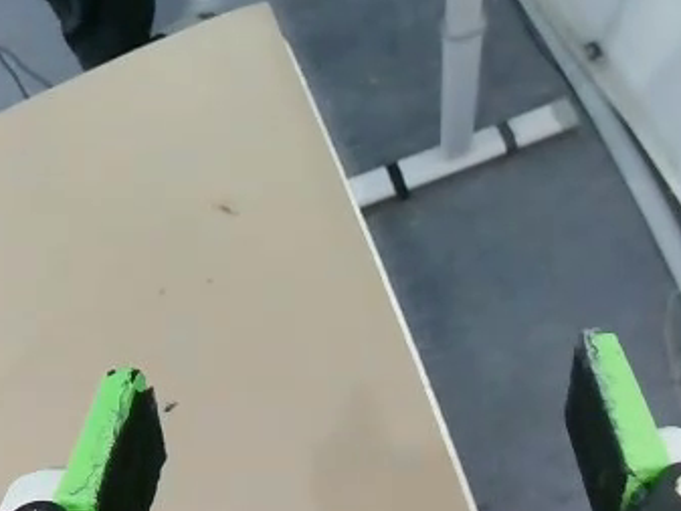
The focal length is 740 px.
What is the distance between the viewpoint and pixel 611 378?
11.5 centimetres

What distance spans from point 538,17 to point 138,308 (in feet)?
4.254

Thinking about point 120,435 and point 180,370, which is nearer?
point 120,435

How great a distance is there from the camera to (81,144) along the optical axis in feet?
1.554

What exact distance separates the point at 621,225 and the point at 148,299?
3.416ft

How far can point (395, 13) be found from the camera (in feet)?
5.157

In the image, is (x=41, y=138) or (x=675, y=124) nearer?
(x=41, y=138)

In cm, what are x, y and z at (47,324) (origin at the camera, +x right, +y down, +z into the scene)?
(-17.8, 4.4, 42.6)

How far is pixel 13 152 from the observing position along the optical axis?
0.477 metres

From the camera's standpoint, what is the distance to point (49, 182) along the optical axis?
1.523ft

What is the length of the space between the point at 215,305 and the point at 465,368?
2.824 ft

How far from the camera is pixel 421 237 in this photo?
1.312 m

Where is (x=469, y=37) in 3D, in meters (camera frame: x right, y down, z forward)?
(0.198, -0.317, 1.051)

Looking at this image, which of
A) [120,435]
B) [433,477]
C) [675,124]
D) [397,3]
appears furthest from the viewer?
[397,3]

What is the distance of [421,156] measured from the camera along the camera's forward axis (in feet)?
4.495

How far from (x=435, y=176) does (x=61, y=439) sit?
1.031 m

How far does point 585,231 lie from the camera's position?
4.168ft

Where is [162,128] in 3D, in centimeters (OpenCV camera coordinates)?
(-11.6, -8.4, 47.1)

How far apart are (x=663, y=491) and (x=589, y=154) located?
1329 millimetres

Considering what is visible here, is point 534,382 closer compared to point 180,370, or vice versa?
point 180,370

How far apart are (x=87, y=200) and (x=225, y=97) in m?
0.114

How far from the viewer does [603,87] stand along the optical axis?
1353 mm

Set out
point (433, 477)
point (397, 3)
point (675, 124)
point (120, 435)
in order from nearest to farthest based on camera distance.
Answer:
point (120, 435)
point (433, 477)
point (675, 124)
point (397, 3)
